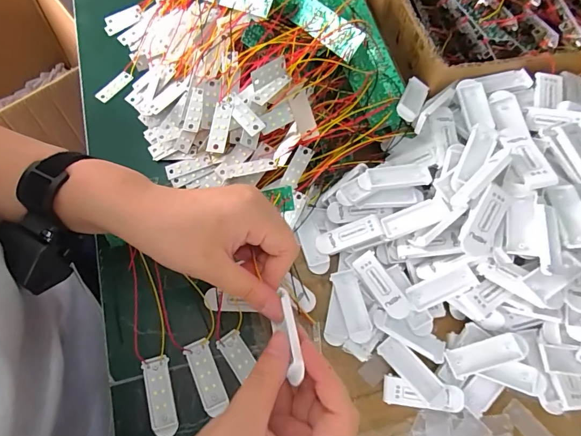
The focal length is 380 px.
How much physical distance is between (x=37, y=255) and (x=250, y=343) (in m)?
0.182

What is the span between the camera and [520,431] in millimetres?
330

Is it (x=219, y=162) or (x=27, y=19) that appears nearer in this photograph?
(x=219, y=162)

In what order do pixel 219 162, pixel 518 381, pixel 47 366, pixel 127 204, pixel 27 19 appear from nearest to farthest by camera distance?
1. pixel 127 204
2. pixel 47 366
3. pixel 518 381
4. pixel 219 162
5. pixel 27 19

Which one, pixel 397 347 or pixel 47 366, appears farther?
pixel 397 347

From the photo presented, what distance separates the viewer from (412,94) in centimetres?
38.2

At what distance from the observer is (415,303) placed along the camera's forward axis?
0.333 metres

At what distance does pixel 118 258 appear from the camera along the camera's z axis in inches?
13.54

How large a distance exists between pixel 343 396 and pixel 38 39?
4.438ft

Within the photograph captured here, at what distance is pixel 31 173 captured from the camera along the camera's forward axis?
25.5cm

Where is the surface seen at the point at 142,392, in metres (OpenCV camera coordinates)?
(-0.121, 0.141, 0.306)

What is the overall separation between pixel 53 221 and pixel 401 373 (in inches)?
11.47

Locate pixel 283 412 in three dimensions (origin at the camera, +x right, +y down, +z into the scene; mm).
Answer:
(-6, 120, 247)

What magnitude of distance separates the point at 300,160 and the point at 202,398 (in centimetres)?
21.7

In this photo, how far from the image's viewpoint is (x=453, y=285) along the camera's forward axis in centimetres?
32.8

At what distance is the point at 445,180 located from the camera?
0.337 meters

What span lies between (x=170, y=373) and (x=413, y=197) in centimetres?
25.3

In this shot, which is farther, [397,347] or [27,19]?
[27,19]

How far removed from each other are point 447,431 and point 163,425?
216 millimetres

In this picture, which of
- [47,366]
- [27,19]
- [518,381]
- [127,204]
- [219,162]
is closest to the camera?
[127,204]

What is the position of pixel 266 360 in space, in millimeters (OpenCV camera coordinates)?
(-16, 83, 231)

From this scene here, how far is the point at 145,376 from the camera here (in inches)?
12.13

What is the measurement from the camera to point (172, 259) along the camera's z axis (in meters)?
0.245
